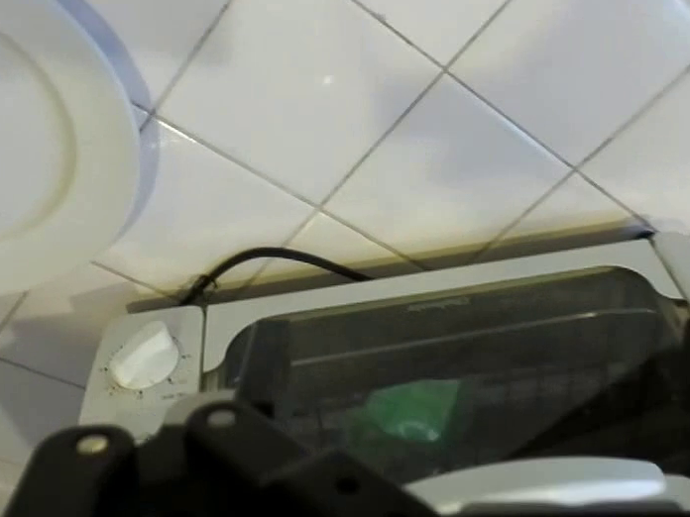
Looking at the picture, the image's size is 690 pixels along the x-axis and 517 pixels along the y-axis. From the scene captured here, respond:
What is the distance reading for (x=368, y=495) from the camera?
90 mm

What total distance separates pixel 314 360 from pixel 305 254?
2.82 inches

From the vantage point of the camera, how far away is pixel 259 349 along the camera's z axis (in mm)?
419

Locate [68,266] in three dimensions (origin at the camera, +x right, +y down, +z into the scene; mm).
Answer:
(-161, 5, 425)

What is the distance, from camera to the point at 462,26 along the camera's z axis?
370 mm

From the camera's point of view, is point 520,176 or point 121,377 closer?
point 121,377

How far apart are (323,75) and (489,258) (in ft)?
0.573

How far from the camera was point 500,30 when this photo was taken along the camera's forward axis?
37.3cm

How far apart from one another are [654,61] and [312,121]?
0.188 m

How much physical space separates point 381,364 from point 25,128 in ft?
0.769

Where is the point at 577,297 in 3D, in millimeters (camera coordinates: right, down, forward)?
(140, 24, 436)

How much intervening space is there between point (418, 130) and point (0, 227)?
24.1cm

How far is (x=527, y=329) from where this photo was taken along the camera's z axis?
1.411ft

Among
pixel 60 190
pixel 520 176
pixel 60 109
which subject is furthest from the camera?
pixel 520 176

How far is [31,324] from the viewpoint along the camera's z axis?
481mm

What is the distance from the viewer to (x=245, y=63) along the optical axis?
37.2 centimetres

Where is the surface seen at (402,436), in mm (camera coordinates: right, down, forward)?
(33, 103, 422)

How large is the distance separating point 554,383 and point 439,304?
0.081 metres

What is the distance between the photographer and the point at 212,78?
0.376 metres

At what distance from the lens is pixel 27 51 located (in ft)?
1.124

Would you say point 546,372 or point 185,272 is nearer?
point 546,372

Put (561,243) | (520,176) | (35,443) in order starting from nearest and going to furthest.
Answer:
(520,176) → (561,243) → (35,443)

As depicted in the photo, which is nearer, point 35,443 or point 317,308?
point 317,308
